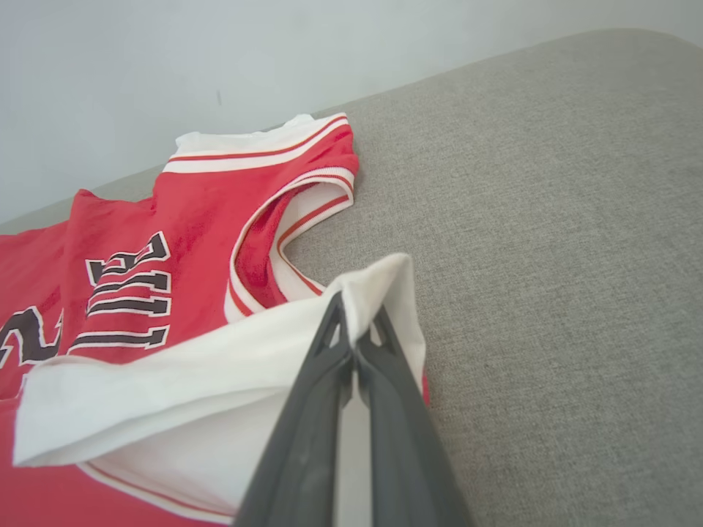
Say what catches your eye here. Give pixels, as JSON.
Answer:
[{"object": "white sleeve", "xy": [230, 366]}]

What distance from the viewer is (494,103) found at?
10.80 inches

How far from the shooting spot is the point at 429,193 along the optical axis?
0.216 m

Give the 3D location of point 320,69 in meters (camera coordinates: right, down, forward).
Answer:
(-0.039, -0.251, 0.482)

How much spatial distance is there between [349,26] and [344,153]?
0.300m

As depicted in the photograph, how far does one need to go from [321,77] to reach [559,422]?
1.606 ft

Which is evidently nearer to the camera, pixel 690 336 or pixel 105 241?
pixel 690 336

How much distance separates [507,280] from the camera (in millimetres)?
162

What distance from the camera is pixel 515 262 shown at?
167 mm

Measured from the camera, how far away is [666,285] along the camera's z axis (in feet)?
0.456

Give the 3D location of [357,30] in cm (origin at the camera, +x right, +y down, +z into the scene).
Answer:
(0.9, -28.5, 45.6)

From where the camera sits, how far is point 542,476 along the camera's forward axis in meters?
0.111

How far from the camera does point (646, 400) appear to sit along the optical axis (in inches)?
4.54

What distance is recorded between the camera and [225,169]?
274 millimetres

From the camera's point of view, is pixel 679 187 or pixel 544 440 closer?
pixel 544 440

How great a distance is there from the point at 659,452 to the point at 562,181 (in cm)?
14.0

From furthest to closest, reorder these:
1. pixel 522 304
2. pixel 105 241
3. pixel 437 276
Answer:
pixel 105 241
pixel 437 276
pixel 522 304

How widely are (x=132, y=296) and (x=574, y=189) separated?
25.3 centimetres
